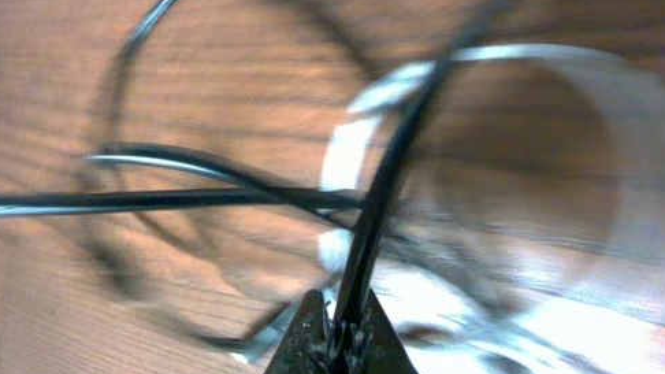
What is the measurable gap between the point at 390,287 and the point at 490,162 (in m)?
0.050

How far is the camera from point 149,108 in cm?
18.2

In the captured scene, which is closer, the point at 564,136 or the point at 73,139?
the point at 564,136

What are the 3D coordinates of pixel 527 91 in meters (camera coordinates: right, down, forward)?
(0.052, -0.026, 0.118)

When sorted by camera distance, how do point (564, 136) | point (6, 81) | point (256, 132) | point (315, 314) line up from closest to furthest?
1. point (315, 314)
2. point (564, 136)
3. point (256, 132)
4. point (6, 81)

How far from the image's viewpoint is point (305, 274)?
15.7 centimetres

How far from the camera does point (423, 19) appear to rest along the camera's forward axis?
12.8 centimetres

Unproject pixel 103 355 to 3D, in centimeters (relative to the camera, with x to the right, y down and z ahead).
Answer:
(-11.2, 8.3, 21.8)

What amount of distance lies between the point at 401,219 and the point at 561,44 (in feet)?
0.214

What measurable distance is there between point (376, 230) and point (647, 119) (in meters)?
0.078

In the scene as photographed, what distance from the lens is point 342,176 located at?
0.479 feet

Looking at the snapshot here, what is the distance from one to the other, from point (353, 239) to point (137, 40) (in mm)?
122

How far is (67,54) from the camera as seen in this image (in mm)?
203

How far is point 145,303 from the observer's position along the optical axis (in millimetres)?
199

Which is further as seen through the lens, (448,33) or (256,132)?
(256,132)

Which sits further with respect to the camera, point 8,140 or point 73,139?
point 8,140

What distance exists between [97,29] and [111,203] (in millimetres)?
78

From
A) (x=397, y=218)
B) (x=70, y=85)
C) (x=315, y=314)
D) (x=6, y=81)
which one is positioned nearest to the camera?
(x=315, y=314)

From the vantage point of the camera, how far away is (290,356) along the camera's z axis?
2.72 inches

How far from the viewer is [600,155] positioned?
0.112 meters

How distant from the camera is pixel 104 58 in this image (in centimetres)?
19.1

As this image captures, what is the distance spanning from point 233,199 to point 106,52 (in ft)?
0.299

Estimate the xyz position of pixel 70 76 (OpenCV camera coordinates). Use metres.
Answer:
(-0.123, -0.052, 0.204)
